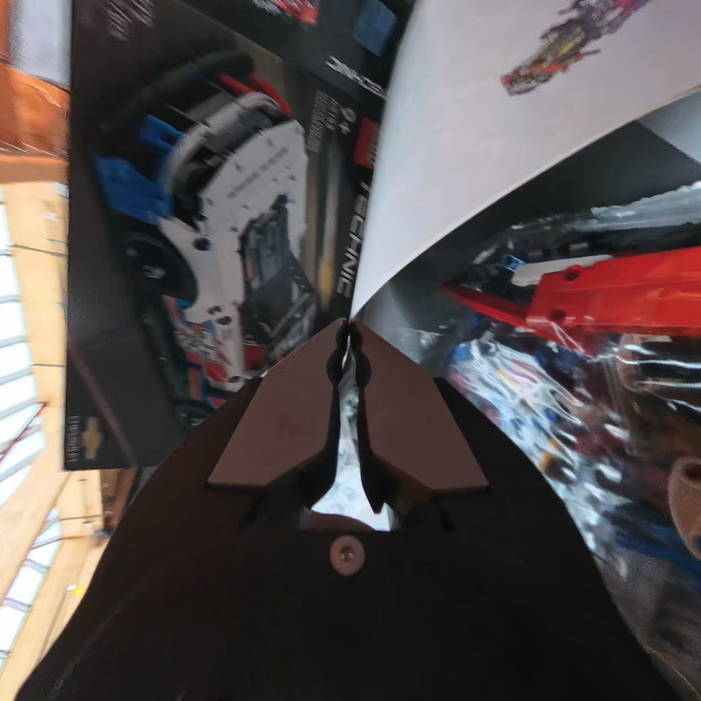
Query: Which is at less depth: the surface at (160,382) or the surface at (46,40)? Answer in a sentence.
Result: I'd say the surface at (160,382).
Query: Find the distance between the surface at (628,448) and the camera. Report lengths in cm. Answer in a sentence.
Result: The depth is 9.1 cm.
Query: I want to know how far the surface at (156,350) is from the surface at (46,40). Report lengths in cm. Tell me briefly.
Result: Approximately 44.6 cm.
Query: For the surface at (41,99) and the surface at (399,395), whose distance to the camera is larger? Answer in a sentence.
Result: The surface at (41,99) is the more distant one.
Query: So is the surface at (601,278) further from the camera than 7 cm, would you say? Yes or no?
Result: yes
Query: In three-dimensional space, how far apart are the surface at (628,448) and the surface at (399,395) in cm? Tell me briefly.
Result: 7.3 cm
Query: Looking at this photo, what's the depth of the surface at (156,350) in cm? Tell me briefly.
Result: Around 26.9 cm.
